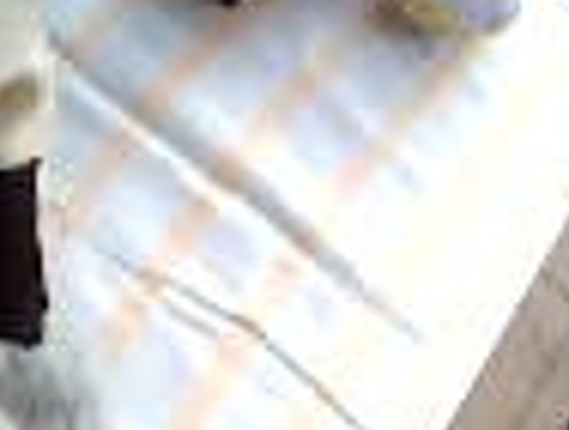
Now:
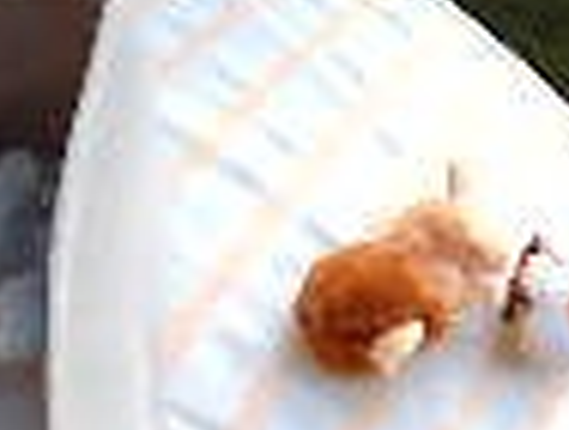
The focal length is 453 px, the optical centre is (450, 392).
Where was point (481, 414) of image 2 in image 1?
[352, 68]
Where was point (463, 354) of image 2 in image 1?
[339, 8]
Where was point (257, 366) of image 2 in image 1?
out of view
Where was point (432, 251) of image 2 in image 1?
out of view
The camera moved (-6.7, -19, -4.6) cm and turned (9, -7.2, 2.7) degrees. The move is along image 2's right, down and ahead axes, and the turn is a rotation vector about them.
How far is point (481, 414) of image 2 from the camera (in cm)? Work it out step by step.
In image 1: (352, 68)
Lens distortion: too large to triangulate
Depth ~ 34.6 cm
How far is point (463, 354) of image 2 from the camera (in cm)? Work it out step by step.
In image 1: (339, 8)
Lens distortion: too large to triangulate
Depth ~ 33.9 cm
